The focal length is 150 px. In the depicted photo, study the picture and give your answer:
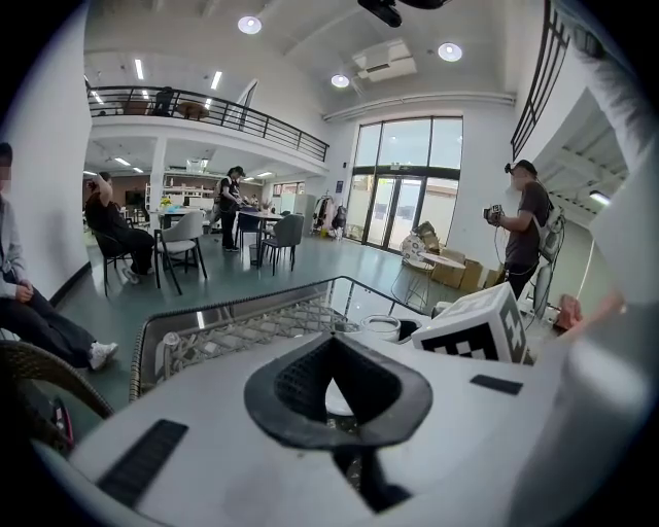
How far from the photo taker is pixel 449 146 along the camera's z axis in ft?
9.136

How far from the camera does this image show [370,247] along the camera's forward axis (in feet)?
15.071

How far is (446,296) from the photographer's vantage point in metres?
2.059

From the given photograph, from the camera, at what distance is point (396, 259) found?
3738mm

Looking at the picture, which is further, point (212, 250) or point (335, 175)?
point (335, 175)

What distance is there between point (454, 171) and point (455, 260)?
2.282 m

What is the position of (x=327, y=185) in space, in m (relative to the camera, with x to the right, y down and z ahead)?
(-0.107, -2.622, 5.079)

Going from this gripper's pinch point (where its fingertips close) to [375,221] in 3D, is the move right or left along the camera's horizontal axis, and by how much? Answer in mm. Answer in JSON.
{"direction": "right", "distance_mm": 1332}

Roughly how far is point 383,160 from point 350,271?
146.12 inches

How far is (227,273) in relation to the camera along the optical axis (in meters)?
1.698

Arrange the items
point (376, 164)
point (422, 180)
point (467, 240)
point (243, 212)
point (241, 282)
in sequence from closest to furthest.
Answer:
point (241, 282) < point (243, 212) < point (467, 240) < point (422, 180) < point (376, 164)

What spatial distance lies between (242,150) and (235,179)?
1.595 meters

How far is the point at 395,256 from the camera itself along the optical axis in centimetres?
402.9

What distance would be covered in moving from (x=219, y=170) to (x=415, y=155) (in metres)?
6.638

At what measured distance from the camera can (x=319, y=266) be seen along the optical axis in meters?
2.530

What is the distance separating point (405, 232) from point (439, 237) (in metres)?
0.911

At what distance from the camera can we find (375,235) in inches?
181.47

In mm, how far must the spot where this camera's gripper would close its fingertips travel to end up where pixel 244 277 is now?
1905

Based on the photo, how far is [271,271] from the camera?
200.7cm

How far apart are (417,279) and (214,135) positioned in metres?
5.094

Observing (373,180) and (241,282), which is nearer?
(241,282)

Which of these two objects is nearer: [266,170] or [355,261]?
[355,261]

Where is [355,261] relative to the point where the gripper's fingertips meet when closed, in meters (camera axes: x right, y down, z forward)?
(0.485, -0.041, 2.966)

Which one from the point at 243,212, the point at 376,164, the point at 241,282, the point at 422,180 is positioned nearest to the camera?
the point at 241,282

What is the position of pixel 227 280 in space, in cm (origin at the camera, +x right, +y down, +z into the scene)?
(-116.6, 21.6, 155.4)

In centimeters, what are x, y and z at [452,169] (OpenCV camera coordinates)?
(295.1, -224.3, 288.7)

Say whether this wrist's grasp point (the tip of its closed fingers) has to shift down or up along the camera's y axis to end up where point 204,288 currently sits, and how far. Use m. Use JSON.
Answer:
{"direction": "down", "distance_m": 0.224}
